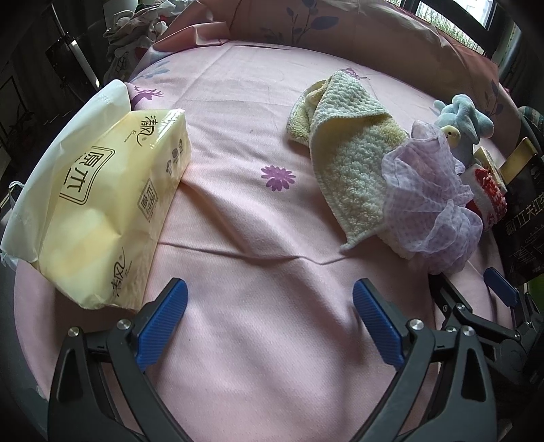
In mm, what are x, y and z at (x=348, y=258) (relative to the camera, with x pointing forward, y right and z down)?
(123, 47, 22)

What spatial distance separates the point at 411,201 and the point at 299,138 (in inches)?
3.85

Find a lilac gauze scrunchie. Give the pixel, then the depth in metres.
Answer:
[432,201], 0.094 metres

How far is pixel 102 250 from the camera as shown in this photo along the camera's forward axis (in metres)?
0.064

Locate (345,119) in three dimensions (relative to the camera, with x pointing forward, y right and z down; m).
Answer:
(0.123, 0.049, -0.070)

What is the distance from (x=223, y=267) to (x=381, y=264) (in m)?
0.100

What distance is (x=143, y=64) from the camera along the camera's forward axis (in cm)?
25.1

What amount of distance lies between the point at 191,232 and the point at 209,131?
0.095 m

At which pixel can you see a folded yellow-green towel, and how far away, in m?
(347, 143), 0.129 m

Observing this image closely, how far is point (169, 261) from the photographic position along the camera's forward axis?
11.1 centimetres

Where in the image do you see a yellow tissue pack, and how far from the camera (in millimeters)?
[102,211], 69 millimeters

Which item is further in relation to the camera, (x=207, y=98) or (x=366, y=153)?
(x=207, y=98)

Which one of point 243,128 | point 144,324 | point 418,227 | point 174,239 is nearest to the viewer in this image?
point 144,324

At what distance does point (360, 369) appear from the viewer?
87mm

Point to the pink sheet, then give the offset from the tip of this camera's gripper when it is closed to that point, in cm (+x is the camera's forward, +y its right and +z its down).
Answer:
(258, 112), offset (5.0, -1.3, -14.0)

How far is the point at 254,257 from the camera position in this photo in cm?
11.6

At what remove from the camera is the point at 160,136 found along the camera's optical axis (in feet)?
0.310

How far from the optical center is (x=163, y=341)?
0.074 meters

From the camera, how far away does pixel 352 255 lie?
12.4 cm

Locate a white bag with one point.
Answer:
(68, 136)

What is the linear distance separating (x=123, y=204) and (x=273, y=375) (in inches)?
4.30

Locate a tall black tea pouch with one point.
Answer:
[524,224]

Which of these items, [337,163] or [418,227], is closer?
[418,227]
